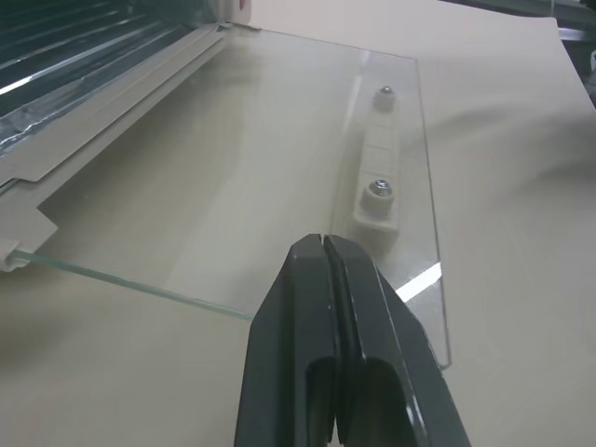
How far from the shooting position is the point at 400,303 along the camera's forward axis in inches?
2.75

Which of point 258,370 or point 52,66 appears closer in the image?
point 258,370

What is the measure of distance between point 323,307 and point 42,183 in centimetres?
10.1

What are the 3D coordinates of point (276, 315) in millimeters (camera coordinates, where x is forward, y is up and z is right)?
(68, -17, -4)

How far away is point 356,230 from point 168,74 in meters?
0.128

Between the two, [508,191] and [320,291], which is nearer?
[320,291]

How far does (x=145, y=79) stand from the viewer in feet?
0.579

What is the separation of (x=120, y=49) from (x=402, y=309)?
210mm

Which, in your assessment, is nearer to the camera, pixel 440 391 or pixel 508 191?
pixel 440 391

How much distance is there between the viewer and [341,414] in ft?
0.204

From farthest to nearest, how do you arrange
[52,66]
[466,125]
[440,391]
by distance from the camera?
[466,125]
[52,66]
[440,391]

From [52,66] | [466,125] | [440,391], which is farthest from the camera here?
[466,125]

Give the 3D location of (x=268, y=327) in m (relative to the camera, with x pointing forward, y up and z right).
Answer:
(0.066, -0.018, -0.005)

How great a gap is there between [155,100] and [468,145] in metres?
0.190

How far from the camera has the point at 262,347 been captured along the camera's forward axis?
6.3cm

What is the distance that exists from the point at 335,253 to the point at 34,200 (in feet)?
0.305

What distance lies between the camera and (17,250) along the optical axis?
3.89 inches

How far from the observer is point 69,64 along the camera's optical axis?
179mm

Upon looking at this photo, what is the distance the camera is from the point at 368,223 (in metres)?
0.137

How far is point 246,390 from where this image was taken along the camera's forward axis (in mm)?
58

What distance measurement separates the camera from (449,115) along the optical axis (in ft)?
0.860

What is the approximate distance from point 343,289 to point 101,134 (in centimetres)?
11.8

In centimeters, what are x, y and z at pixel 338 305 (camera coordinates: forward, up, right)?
(6.7, -1.5, 0.7)
